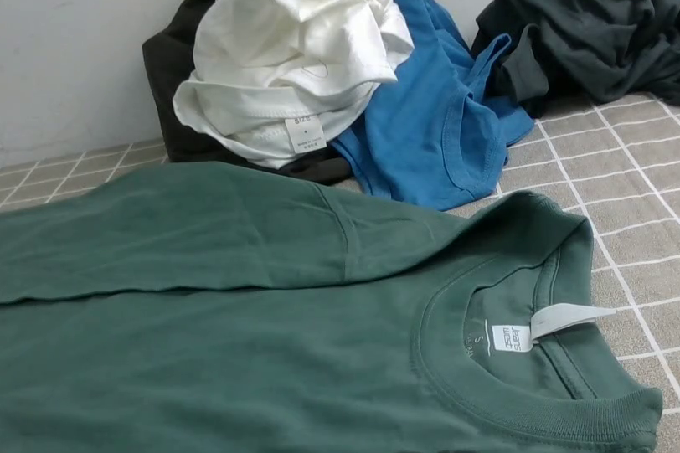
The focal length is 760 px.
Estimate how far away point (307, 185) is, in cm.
54.9
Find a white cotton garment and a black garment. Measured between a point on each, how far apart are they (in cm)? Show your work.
White cotton garment: pixel (296, 53), depth ≈ 59.9 cm
Black garment: pixel (672, 47), depth ≈ 65.1 cm
Difference across the image ≈ 31.4 cm
Depth difference = 65.1 - 59.9 = 5.2 cm
Total distance = √(difference across the image² + depth difference²) = √(31.4² + 5.2²) = 31.8 cm
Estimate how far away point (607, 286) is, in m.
0.427
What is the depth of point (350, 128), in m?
0.617
